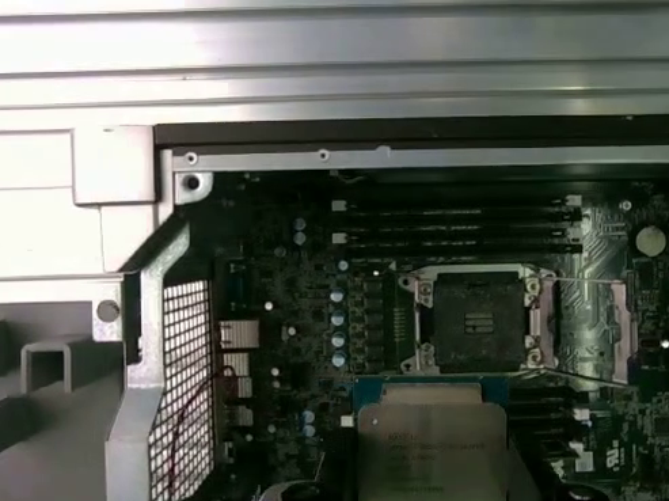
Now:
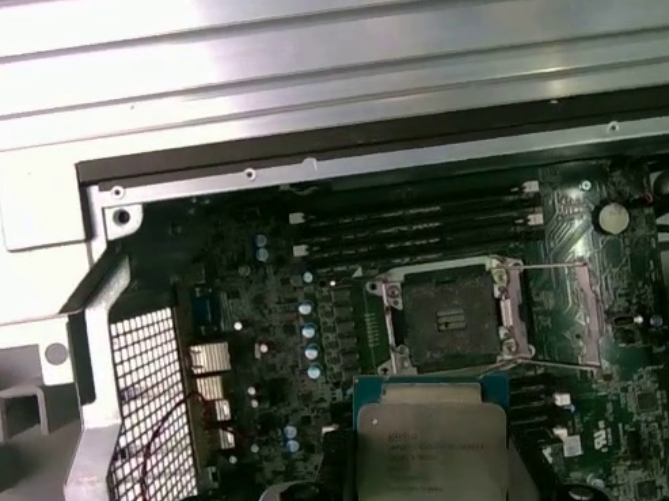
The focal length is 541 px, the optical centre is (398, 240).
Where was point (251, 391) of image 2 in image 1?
[275, 372]
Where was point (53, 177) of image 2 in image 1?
[128, 137]
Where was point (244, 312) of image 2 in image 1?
[276, 293]
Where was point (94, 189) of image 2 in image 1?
[168, 153]
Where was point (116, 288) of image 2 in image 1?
[174, 253]
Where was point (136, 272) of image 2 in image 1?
[193, 239]
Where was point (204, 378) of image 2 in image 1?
[231, 353]
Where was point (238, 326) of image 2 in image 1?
[268, 306]
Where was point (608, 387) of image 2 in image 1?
[626, 407]
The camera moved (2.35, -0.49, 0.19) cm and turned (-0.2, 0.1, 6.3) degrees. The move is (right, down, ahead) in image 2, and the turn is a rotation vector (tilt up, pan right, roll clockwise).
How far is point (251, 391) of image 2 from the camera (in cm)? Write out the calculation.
Same point in image 1: (275, 372)
Lens distortion: small
Corrected for the turn = (275, 372) rotated by (0.2, -0.1, -6.3) degrees = (289, 383)
Parallax in x = 289 - 251 = 38 px
Pixels from centre = 289 - 398 = -109 px
Depth = (focal length * move right - pixels from centre * move ahead) / parallax = (541 * 2.35 - (-109) * 0.19) / 38 = (1271.35 - (-20.71)) / 38 = 1292.06 / 38 = 34.0 cm
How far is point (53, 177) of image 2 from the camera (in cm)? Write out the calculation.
Same point in image 1: (128, 137)
Lens distortion: small
Corrected for the turn = (128, 137) rotated by (0.2, -0.1, -6.3) degrees = (117, 165)
Parallax in x = 117 - 53 = 64 px
Pixels from centre = 117 - 398 = -281 px
Depth = (focal length * move right - pixels from centre * move ahead) / parallax = (541 * 2.35 - (-281) * 0.19) / 64 = (1271.35 - (-53.39)) / 64 = 1324.74 / 64 = 20.7 cm
